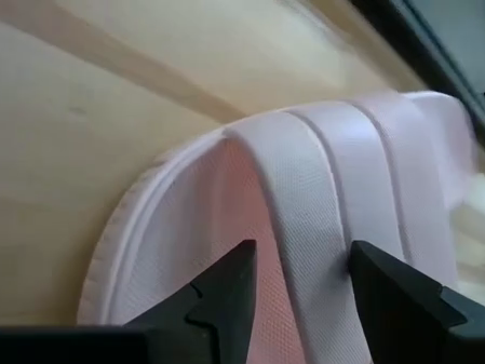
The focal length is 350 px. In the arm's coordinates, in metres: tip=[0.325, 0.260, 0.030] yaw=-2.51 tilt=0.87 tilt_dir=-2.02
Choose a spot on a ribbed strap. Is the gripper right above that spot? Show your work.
Ribbed strap: at (321, 185)
Where the gripper would land: (311, 258)
Offset right in the picture ≈ -0.006 m, after correcting for the viewing angle (in raw pixels, the point is right of the landing spot)
Offset up in the picture ≈ 0.023 m
Picture right, in the arm's axes = (cos(yaw), sin(yaw)) = (cos(-2.51), sin(-2.51)) = (-0.807, -0.590)
Picture up, in the arm's axes = (-sin(yaw), cos(yaw)) = (0.590, -0.807)
Move = offset right × picture right + offset up × picture up = -0.006 × (-0.807, -0.590) + 0.023 × (0.590, -0.807) = (0.018, -0.015) m
Goal = tip + move = (0.325, 0.260) + (0.018, -0.015) = (0.343, 0.245) m
Length of the move = √(0.018² + (-0.015)²) = 0.023 m
Lined up (within 0.02 m)? 0.023 ≥ 0.02, so no
